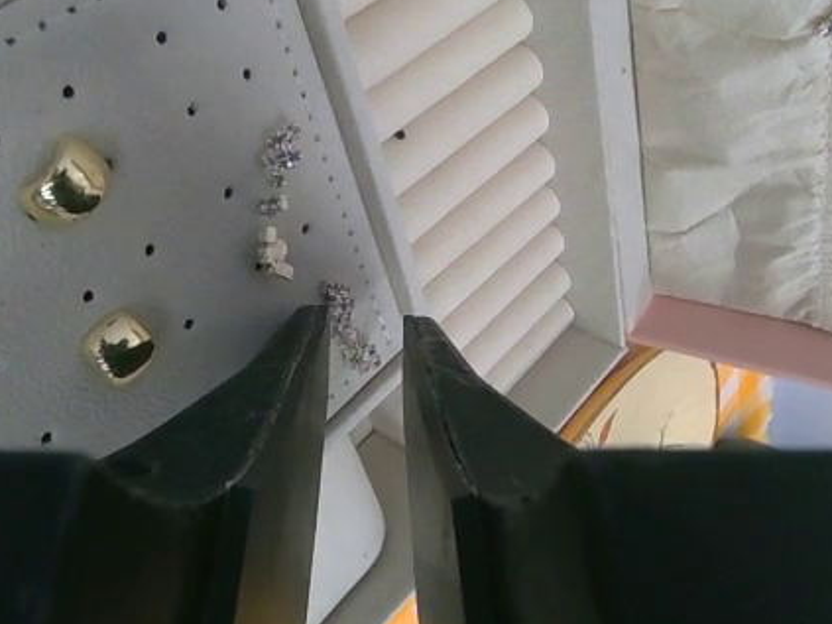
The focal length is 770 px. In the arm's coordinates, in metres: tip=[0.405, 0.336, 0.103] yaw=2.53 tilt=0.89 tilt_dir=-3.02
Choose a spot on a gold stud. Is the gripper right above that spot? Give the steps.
Gold stud: pixel (71, 186)
Spot straight below the gripper: (332, 314)
Gap right in the picture ≈ -0.051 m
Gap up in the picture ≈ 0.036 m
Picture right, in the arm's axes = (cos(yaw), sin(yaw)) = (cos(2.53), sin(2.53)) = (-0.819, 0.574)
Picture up, in the arm's axes = (-sin(yaw), cos(yaw)) = (-0.574, -0.819)
Move = gap right × picture right + gap up × picture up = -0.051 × (-0.819, 0.574) + 0.036 × (-0.574, -0.819) = (0.021, -0.059) m
New position = tip + move = (0.405, 0.336) + (0.021, -0.059) = (0.426, 0.277) m
Length of the move = √(0.021² + (-0.059)²) = 0.063 m
Lined up (within 0.02 m)? 0.063 ≥ 0.02, so no
